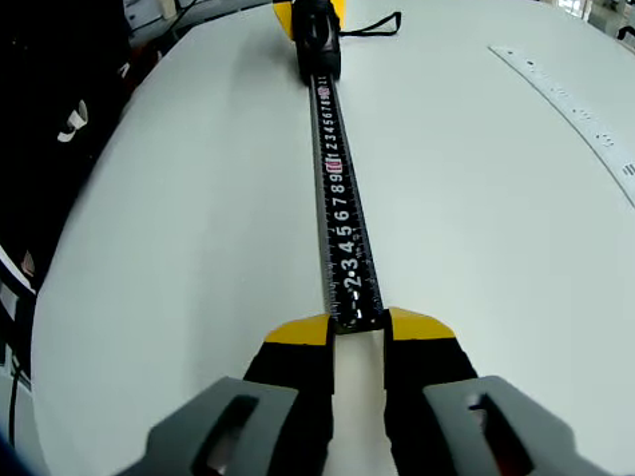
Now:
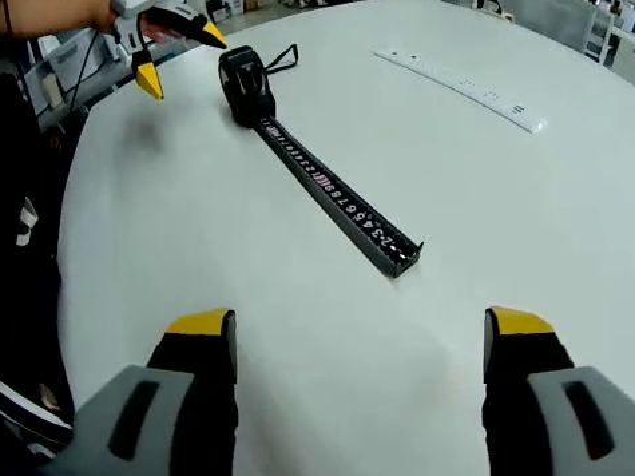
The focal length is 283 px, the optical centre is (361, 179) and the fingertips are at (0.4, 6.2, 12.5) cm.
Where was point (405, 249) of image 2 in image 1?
[367, 307]
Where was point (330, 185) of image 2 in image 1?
[340, 175]
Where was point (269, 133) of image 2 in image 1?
[317, 92]
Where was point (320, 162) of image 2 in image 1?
[346, 142]
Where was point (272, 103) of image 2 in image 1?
[336, 61]
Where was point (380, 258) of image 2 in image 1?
[329, 303]
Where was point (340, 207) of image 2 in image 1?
[328, 208]
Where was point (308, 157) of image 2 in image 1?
[339, 131]
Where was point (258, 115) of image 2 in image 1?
[318, 71]
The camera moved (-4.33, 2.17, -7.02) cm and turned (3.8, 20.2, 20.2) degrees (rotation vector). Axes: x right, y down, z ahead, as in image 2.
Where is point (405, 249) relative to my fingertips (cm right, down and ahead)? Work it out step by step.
Same point in image 1: (367, 307)
Lens distortion: small
Corrected for the turn = (367, 307) rotated by (-3.8, -20.2, -20.2) degrees = (316, 341)
Parallax in y = 341 - 249 = 92 px
Pixels from centre = 341 - 179 = 162 px
Depth = (focal length × move down - pixels from centre × move ahead) / parallax = (283 × 2.17 - 162 × (-7.02)) / 92 = (614.11 - (-1137.24)) / 92 = 1751.35 / 92 = 19.0 cm
Right of the camera ≈ 3.0 cm
Down from the camera ≈ 4.9 cm
From the fingertips = (right, down, depth) - fingertips = (3.0, 4.9, 19.0) - (0.4, 6.2, 12.5) = (2.6, -1.3, 6.5) cm
Between the fingers? no
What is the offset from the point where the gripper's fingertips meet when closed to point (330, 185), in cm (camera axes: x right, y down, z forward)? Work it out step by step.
Same point in image 1: (340, 175)
Lens distortion: small
Corrected for the turn = (340, 175) rotated by (-3.8, -20.2, -20.2) degrees = (238, 221)
Parallax in x = 238 - 330 = -92 px
Pixels from centre = 238 - 361 = -123 px
Depth = (focal length × move right - pixels from centre × move ahead) / parallax = (283 × (-4.33) - (-123) × (-7.02)) / (-92) = (-1225.39 - 863.46) / (-92) = -2088.85 / (-92) = 22.7 cm
Right of the camera = (x - centre x) × depth / focal length = (330 - 361) × 22.7 / 283 = -2.5 cm
Down from the camera = (y - centre y) × depth / focal length = (185 - 179) × 22.7 / 283 = 0.5 cm
From the fingertips = (right, down, depth) - fingertips = (-2.5, 0.5, 22.7) - (0.4, 6.2, 12.5) = (-2.9, -5.7, 10.2) cm
Between the fingers? no
